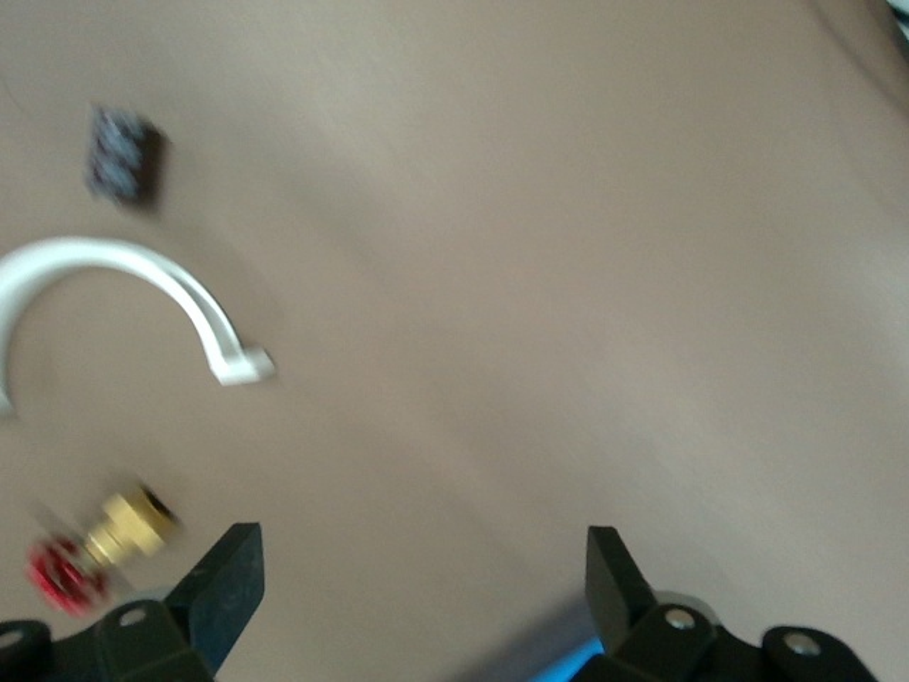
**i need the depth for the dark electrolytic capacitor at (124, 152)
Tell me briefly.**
About 30 centimetres from the camera.

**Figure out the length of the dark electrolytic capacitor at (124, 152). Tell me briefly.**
close to 5 centimetres

